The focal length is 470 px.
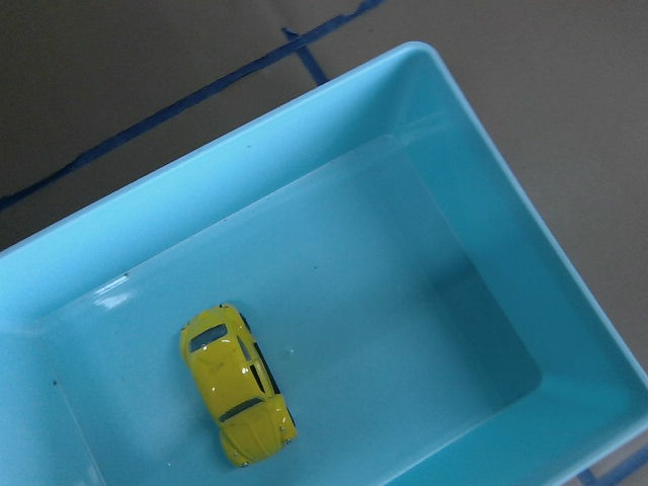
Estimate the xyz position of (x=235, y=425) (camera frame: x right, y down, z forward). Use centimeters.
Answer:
(-5.9, 12.2, 30.9)

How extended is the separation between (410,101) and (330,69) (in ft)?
0.335

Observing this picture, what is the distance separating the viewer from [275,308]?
14.02 inches

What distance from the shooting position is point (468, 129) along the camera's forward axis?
0.898 feet

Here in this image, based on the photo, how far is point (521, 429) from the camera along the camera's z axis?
0.305 meters

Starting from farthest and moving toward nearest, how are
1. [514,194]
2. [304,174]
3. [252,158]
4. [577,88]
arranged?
[577,88] > [304,174] > [252,158] > [514,194]

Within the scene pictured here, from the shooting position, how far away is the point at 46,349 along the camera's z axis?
34.8cm

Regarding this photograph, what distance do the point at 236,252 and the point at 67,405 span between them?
0.164 metres

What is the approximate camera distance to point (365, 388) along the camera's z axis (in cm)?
34.5

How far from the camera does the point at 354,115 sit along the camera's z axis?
0.328 m

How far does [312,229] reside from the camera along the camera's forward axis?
0.368 meters

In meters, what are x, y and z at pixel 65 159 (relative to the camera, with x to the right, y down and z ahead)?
(-0.211, -0.066, 0.379)

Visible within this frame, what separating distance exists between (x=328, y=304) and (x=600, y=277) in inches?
8.45

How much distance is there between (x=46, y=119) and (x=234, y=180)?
19.1 centimetres

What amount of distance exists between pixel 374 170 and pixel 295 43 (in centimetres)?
13.3

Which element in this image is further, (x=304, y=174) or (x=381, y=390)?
(x=304, y=174)

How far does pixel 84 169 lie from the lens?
37.7cm

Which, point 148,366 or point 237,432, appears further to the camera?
point 148,366

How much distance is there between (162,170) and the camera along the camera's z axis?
263 mm

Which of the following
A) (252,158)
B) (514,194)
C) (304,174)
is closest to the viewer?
(514,194)

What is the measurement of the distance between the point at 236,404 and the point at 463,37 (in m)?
0.349

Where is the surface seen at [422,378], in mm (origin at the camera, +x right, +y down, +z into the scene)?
(72, 101, 346)

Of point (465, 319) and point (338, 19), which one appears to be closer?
point (465, 319)
